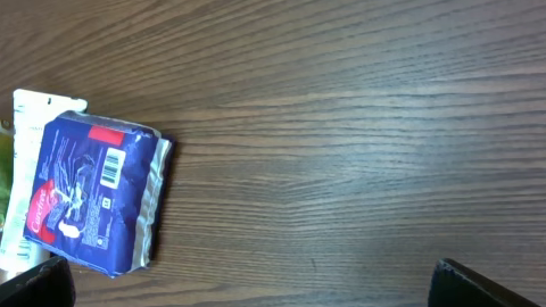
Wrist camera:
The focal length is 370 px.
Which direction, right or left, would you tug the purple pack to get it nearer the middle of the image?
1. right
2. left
1
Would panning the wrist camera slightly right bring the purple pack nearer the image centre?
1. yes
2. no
2
